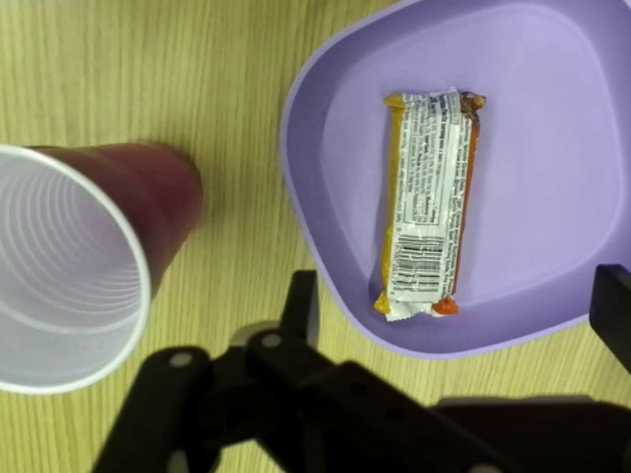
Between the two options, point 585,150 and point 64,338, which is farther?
point 585,150

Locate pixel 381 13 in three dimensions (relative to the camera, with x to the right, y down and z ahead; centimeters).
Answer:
(2.9, -9.9, 22.4)

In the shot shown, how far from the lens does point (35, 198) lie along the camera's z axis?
0.236 m

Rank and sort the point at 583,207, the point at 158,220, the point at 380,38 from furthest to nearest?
the point at 583,207
the point at 380,38
the point at 158,220

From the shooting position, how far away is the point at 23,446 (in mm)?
365

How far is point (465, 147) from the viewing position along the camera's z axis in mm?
240

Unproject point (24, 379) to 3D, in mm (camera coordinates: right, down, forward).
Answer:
(-107, 53, 199)

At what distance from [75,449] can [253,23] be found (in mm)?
302

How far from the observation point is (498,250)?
284 millimetres

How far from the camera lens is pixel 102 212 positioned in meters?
0.287

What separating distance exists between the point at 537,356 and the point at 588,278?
0.198 feet

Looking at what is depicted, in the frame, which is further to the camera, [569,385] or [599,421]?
[569,385]

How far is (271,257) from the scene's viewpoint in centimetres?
30.1

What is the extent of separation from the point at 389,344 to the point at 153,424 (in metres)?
0.203

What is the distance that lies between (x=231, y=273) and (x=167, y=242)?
0.310 ft

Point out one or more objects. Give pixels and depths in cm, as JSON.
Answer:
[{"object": "purple plate", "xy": [544, 145], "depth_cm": 26.2}]

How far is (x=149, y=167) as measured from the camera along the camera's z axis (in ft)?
0.754

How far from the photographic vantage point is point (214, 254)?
30.4 cm
